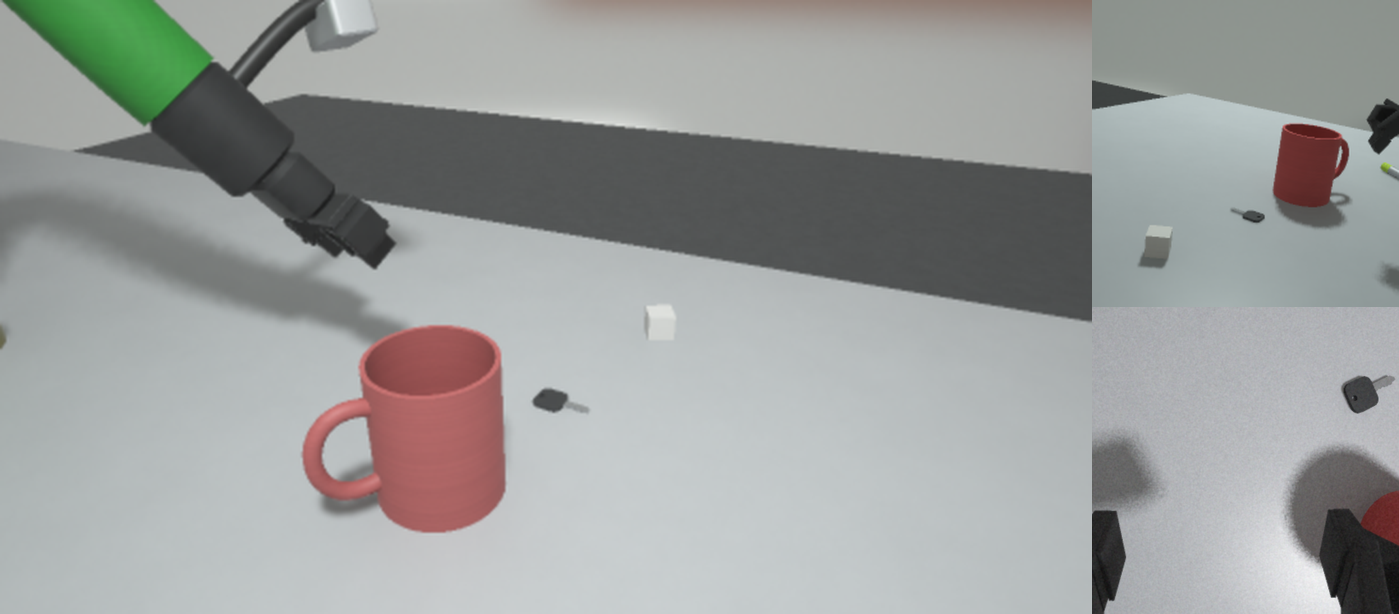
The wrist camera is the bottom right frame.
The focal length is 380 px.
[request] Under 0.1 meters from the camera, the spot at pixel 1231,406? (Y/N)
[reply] N
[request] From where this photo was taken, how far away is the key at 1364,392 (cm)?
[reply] ~26.1 centimeters
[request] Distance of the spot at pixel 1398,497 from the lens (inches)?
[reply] ~9.7 inches
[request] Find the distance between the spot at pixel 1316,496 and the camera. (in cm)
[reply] ~24.9 centimeters
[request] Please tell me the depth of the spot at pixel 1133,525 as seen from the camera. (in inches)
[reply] ~8.4 inches
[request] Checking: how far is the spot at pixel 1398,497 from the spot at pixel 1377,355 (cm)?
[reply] ~10.0 centimeters
